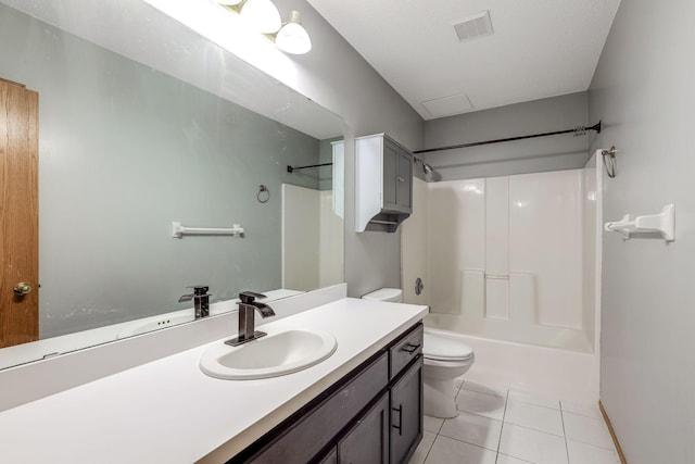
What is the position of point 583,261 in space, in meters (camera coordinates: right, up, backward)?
(2.04, -0.25, -2.80)

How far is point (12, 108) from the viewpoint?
29.6 inches

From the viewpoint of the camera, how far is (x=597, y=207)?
2.24 meters

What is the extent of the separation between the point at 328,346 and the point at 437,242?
2585 millimetres

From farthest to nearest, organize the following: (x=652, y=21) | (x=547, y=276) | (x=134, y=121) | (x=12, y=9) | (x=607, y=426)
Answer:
(x=547, y=276) → (x=607, y=426) → (x=652, y=21) → (x=134, y=121) → (x=12, y=9)

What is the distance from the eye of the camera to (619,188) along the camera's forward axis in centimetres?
180

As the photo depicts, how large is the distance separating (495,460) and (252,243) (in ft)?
5.49

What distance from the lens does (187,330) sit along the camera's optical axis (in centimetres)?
112

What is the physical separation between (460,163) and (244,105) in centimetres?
260

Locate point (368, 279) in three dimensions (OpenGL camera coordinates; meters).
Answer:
(0.15, -0.34, -2.33)

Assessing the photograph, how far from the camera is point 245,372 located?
2.92 ft

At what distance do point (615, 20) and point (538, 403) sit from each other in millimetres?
2455

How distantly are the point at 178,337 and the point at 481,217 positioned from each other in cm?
294

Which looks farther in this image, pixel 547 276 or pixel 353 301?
pixel 547 276

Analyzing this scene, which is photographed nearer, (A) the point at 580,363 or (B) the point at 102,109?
(B) the point at 102,109

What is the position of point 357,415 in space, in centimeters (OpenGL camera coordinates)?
(3, -61, -108)

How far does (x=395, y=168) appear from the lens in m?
2.28

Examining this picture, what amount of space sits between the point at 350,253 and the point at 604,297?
167 cm

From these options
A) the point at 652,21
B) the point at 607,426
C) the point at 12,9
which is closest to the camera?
the point at 12,9

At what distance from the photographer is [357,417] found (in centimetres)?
108

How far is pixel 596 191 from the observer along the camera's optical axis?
2268 mm

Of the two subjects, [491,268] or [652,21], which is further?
[491,268]

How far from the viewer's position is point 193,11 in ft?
3.92
